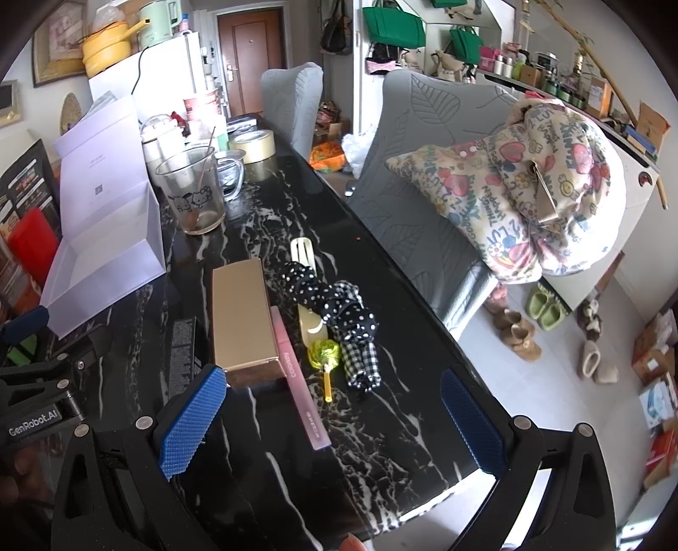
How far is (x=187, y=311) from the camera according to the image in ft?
0.830

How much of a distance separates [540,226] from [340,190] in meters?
1.665

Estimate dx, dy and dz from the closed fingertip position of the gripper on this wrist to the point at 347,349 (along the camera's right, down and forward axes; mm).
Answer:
(10, 10, 71)

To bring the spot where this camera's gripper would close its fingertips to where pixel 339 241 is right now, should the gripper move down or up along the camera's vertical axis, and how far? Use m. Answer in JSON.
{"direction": "up", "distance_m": 0.095}

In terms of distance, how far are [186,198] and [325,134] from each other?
87.10 inches

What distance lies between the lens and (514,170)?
0.748 feet

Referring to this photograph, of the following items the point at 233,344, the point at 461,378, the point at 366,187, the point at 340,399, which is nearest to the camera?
the point at 461,378

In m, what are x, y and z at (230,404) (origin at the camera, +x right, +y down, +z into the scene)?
(-0.086, 0.096, 0.191)

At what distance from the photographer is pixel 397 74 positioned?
396 millimetres

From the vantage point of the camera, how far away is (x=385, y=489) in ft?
0.481

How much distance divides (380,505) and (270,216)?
0.361m

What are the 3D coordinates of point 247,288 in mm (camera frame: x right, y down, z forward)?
(-68, -1, 200)

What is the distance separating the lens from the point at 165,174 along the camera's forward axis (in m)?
0.246

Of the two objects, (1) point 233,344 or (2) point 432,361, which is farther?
(2) point 432,361

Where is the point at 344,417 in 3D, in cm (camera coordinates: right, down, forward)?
(0.9, 9.9, 18.6)

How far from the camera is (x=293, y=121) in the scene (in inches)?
22.10

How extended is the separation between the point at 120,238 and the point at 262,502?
18.26 inches

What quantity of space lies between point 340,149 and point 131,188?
1.839m

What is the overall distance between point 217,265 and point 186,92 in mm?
1001

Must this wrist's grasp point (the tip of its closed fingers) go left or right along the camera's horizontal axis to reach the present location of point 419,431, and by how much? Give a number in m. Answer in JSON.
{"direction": "right", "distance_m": 0.067}

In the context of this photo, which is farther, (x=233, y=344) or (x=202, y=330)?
(x=202, y=330)

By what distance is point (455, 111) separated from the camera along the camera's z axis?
0.348 metres

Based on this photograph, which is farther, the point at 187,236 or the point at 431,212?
the point at 431,212

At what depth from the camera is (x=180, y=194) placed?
274mm

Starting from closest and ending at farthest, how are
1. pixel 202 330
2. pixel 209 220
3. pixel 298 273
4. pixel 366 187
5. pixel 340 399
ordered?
pixel 340 399, pixel 298 273, pixel 202 330, pixel 209 220, pixel 366 187

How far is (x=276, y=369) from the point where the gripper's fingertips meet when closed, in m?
0.063

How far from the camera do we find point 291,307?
0.254 m
